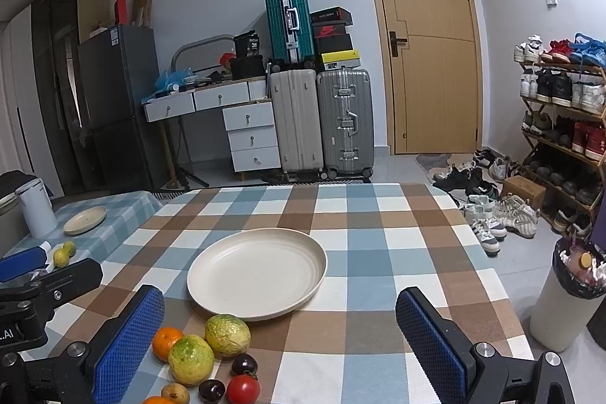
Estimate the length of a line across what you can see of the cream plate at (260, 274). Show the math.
Actual size ≈ 19.6 cm
Edge pixels: (188, 288), (326, 261)
Apparent size = √((326 − 188)² + (288 − 261)²) = 141 px
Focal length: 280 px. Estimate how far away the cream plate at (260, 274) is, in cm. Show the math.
Distance = focal length × actual size ÷ apparent size = 280 × 19.6 ÷ 141 = 38.9 cm
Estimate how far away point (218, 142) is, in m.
2.477
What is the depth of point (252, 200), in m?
0.658
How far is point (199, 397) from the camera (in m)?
0.234
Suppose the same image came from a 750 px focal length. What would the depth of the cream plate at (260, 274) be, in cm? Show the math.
Distance = focal length × actual size ÷ apparent size = 750 × 19.6 ÷ 141 = 104.3 cm
